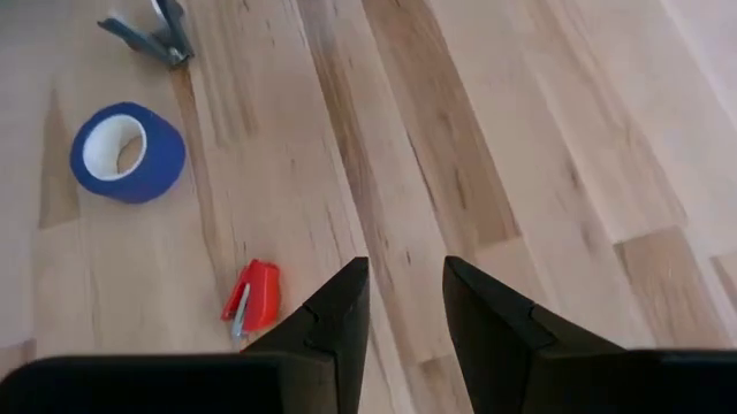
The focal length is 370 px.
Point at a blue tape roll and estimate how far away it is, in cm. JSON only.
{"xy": [123, 121], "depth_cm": 24.0}
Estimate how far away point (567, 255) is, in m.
0.209
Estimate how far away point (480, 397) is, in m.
0.079
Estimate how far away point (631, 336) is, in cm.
19.6
